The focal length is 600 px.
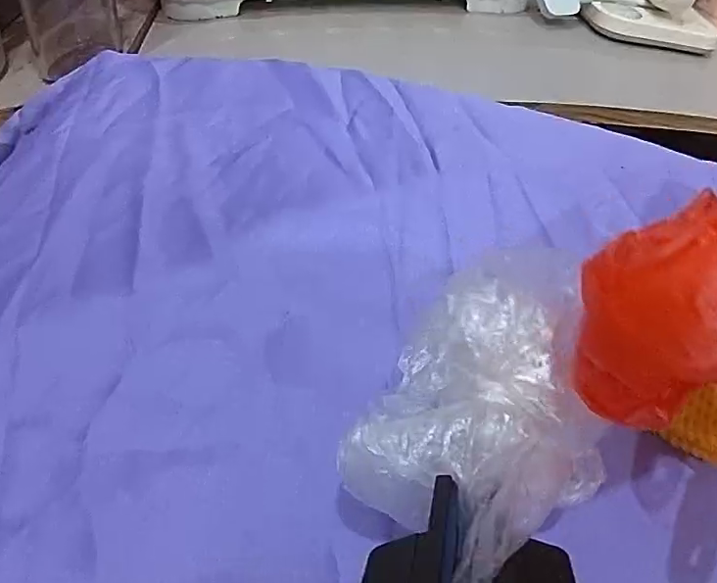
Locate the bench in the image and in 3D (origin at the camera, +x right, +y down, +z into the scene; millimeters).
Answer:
(76, 307), at (-111, 4, 217)

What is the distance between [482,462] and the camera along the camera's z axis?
11.2cm

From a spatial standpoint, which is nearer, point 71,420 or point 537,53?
point 71,420

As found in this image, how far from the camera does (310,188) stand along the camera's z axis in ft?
0.864

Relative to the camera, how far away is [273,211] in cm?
25.4

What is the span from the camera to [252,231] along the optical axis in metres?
0.246

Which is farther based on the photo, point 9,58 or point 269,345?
point 9,58

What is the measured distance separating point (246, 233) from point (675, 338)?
18.0cm

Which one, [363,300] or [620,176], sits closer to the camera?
[363,300]

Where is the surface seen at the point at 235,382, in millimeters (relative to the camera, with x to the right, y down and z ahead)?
(-42, 30, 199)

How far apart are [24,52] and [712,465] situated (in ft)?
1.857

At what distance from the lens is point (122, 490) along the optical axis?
0.172m

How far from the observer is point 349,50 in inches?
16.88

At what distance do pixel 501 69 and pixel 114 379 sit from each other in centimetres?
35.3

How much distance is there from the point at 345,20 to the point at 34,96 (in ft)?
0.829

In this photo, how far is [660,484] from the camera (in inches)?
6.96

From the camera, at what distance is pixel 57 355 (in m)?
0.203

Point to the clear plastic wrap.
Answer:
(478, 395)

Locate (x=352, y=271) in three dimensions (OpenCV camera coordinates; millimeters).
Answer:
(-3, -8, 233)
